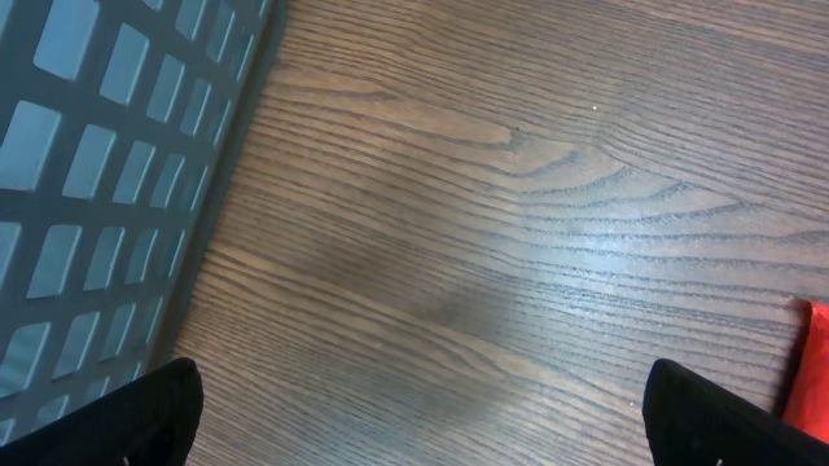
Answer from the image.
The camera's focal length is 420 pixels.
**Question:** Current distance from fingertips to the long orange-ended packet seen at (807, 405)? In m, please. Return JSON.
**Answer:** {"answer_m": 0.244}

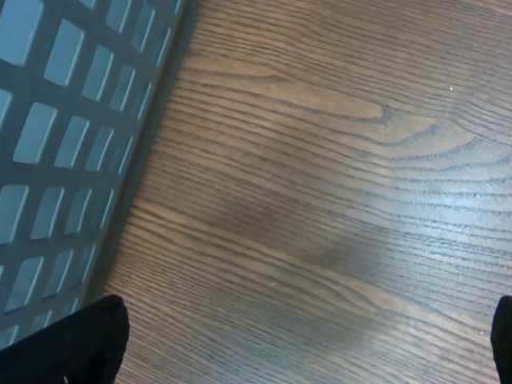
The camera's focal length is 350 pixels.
**Question:** Current distance from fingertips to the grey basket seen at (64, 64)? In m, please. Return JSON.
**Answer:** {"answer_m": 0.146}

